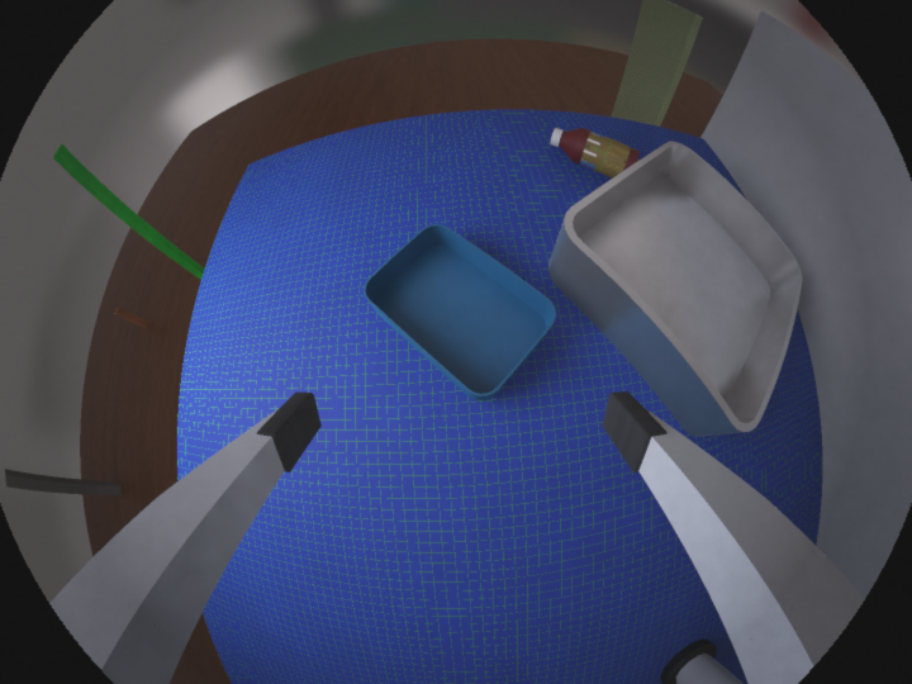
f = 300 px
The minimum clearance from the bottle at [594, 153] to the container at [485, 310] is 237 mm.
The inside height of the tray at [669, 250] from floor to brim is 73 mm.
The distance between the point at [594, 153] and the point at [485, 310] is 290 mm.
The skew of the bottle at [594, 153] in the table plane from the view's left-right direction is 28°.
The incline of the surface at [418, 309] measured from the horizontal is 0°.
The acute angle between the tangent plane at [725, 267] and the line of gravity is 90°.
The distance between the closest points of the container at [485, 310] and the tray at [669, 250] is 39 mm.
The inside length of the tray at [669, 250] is 319 mm.
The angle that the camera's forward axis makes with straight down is 18°.
